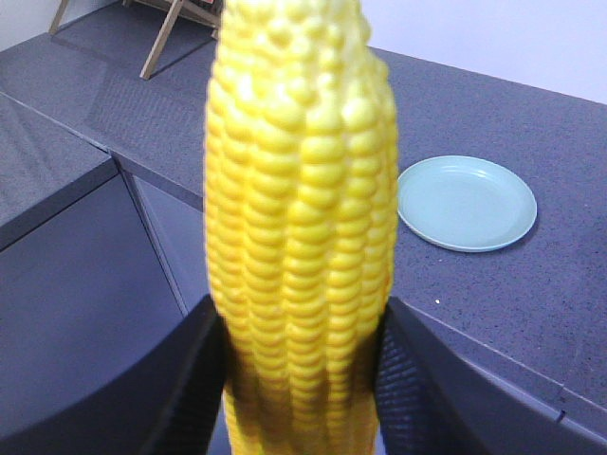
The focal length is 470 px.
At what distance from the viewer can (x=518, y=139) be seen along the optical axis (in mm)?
809

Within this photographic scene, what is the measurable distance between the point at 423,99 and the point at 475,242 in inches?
15.21

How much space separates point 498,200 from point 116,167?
0.665m

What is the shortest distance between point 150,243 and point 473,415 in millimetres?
1051

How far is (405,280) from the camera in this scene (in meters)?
0.614

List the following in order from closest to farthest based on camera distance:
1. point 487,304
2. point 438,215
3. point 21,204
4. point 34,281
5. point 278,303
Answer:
point 278,303 → point 487,304 → point 438,215 → point 21,204 → point 34,281

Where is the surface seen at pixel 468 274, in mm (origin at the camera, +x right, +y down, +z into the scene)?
(214, 81, 613)

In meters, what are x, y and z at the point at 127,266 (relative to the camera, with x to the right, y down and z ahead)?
(-0.382, 0.119, 1.027)

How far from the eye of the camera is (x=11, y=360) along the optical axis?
0.876 meters

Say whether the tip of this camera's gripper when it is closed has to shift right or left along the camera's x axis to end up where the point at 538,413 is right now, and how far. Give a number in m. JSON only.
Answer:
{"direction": "right", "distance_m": 0.034}

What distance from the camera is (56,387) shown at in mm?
996

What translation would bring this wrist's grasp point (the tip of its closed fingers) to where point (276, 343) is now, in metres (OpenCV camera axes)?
(-0.005, -0.005, -0.029)

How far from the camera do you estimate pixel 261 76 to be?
76 mm

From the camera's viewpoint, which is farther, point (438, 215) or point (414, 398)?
point (438, 215)

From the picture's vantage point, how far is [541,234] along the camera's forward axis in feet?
2.141

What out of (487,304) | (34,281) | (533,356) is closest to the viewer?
(533,356)

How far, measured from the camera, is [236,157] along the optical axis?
8.0 cm

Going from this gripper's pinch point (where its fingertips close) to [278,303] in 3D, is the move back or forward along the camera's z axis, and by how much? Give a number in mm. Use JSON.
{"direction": "back", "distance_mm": 29}

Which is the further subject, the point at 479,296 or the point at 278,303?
the point at 479,296

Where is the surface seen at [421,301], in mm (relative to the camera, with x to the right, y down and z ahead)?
(147, 112, 589)

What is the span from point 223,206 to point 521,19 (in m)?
0.957

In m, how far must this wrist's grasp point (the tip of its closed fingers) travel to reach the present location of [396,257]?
0.537

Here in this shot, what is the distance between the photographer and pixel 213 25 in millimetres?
1153

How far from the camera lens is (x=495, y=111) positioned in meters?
0.877

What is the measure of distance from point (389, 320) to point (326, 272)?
0.021 meters

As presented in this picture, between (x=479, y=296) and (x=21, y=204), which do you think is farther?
(x=21, y=204)

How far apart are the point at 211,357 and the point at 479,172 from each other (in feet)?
2.333
